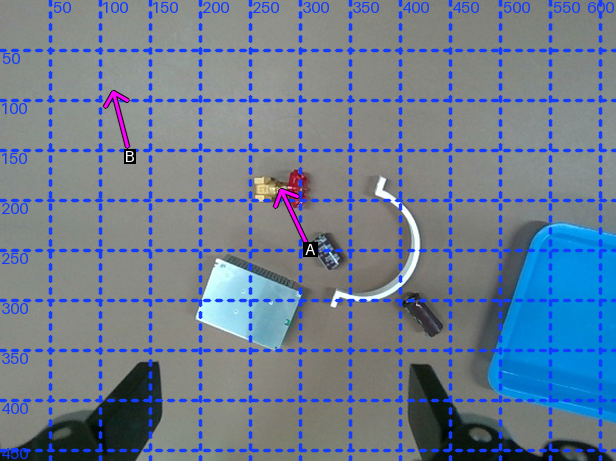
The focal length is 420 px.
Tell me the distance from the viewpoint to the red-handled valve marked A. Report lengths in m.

about 0.584 meters

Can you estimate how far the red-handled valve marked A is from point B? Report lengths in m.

about 0.279 meters

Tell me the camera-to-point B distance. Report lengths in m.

about 0.596 meters

